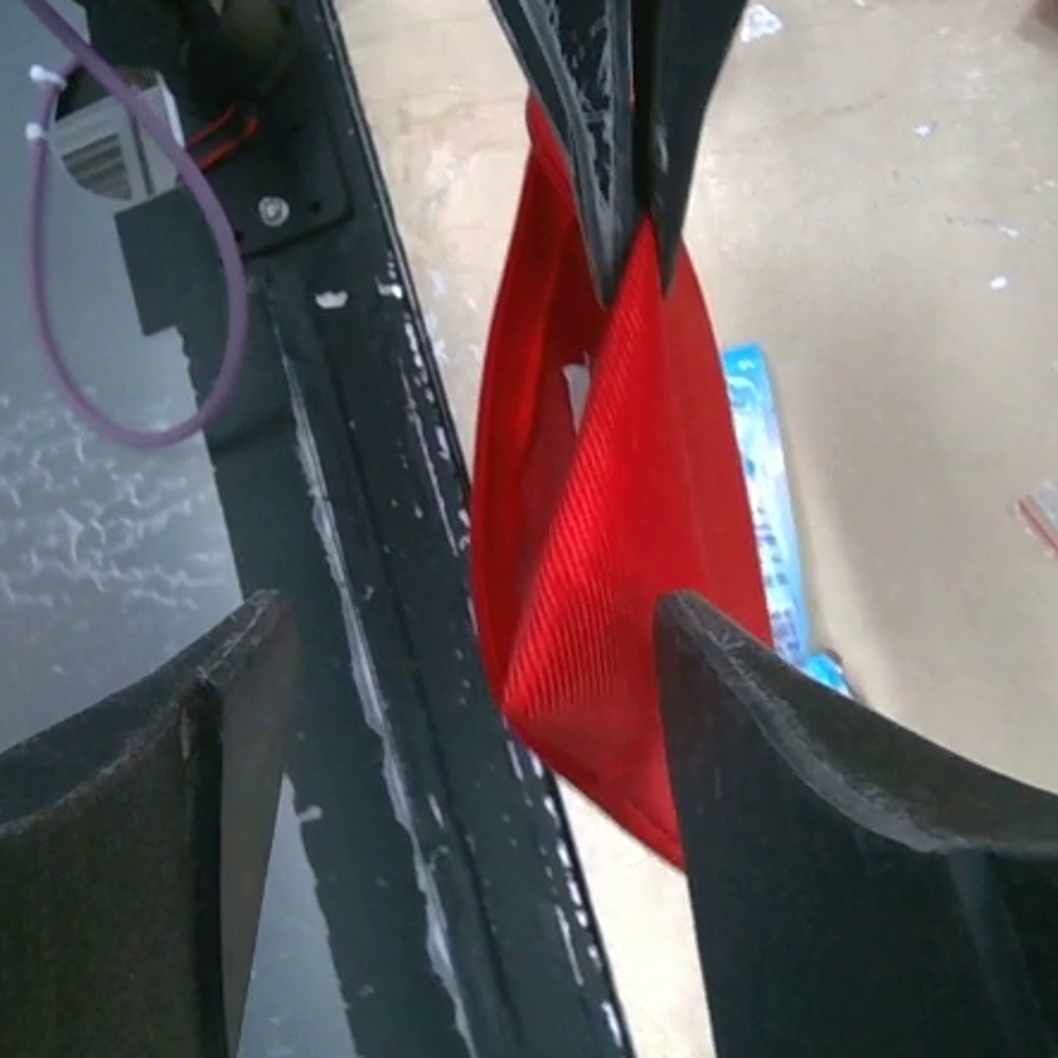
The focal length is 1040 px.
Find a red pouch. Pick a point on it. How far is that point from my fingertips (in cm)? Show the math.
Where the fingertips would meet: at (473, 607), depth ≈ 15.0 cm
Red pouch: at (610, 490), depth ≈ 15.6 cm
Forward = object depth − fingertip depth = 15.6 − 15.0 = 0.6 cm
Right of the fingertips ≈ 2.0 cm
Down from the fingertips ≈ -1.7 cm
Straight-line distance = √(forward² + right² + down²) = √(0.6² + 2.0² + (-1.7)²) = 2.7 cm
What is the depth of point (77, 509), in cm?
49.4
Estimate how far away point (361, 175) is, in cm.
48.2
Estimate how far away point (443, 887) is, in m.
0.44
